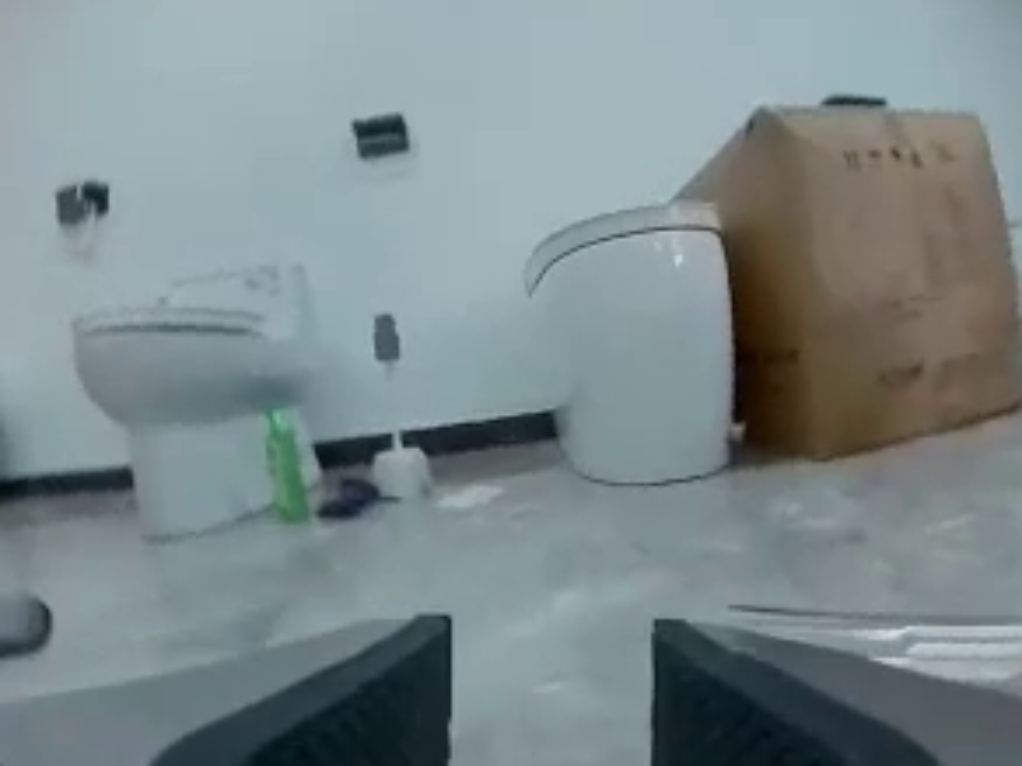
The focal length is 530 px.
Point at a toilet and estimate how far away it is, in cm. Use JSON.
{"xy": [628, 288], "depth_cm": 86.9}
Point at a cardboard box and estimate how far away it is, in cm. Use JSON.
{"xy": [869, 257], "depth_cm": 86.1}
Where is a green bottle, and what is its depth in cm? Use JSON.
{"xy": [288, 473], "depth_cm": 95.9}
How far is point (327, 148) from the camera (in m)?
1.65
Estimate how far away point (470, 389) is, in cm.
168.0
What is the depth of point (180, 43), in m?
1.59
